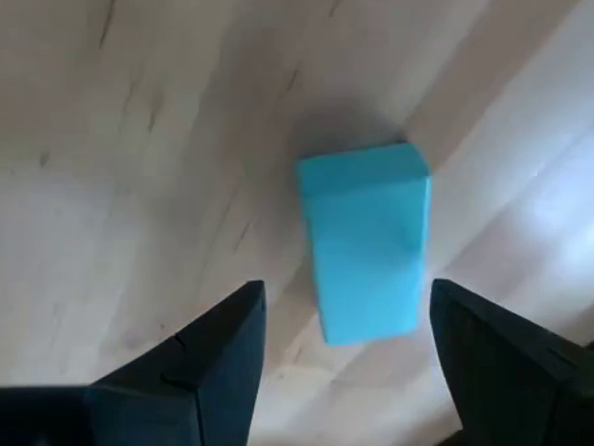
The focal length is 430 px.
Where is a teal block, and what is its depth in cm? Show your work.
Location: (364, 241)
Opposite edges: (312, 254), (427, 234)
Apparent size = sqrt((427 - 312)^2 + (254 - 234)^2) = 117 px
Actual size ≈ 2.9 cm
Distance from the camera = focal length * actual size / apparent size = 430 * 2.9 / 117 = 10.7 cm
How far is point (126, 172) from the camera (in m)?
0.10
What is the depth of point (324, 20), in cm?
8.6
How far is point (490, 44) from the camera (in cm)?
9.4
